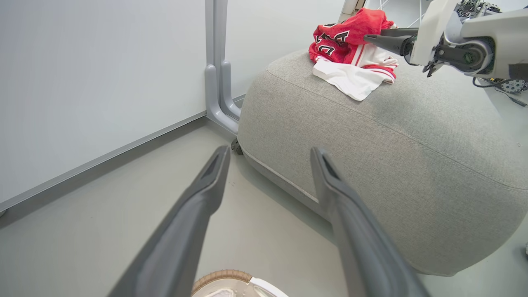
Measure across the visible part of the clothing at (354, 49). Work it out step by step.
Real size ≈ 14.4 cm
Opposite edges: (343, 22), (371, 91)
Size in pixels = √((371 − 343)² + (91 − 22)²) = 74 px
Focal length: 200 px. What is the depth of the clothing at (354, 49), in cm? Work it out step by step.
Distance from the camera = focal length × real size ÷ size in pixels = 200 × 14.4 ÷ 74 = 38.9 cm
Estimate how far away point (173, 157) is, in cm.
62.2
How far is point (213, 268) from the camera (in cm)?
41.6
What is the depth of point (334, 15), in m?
1.20
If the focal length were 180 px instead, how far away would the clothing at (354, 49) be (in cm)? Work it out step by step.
Distance from the camera = focal length × real size ÷ size in pixels = 180 × 14.4 ÷ 74 = 35.0 cm
